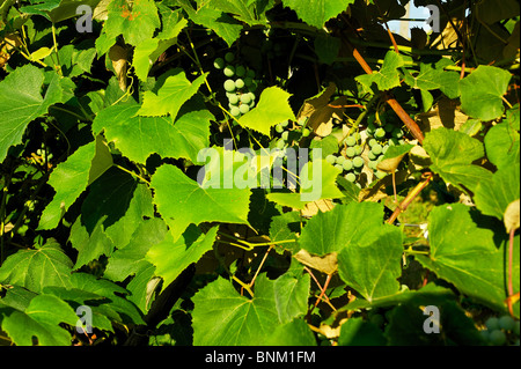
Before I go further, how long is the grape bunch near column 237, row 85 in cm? About 9.1 cm.
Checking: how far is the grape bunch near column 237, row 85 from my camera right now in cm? About 110.4 cm.
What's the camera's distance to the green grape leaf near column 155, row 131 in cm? About 103.2 cm.
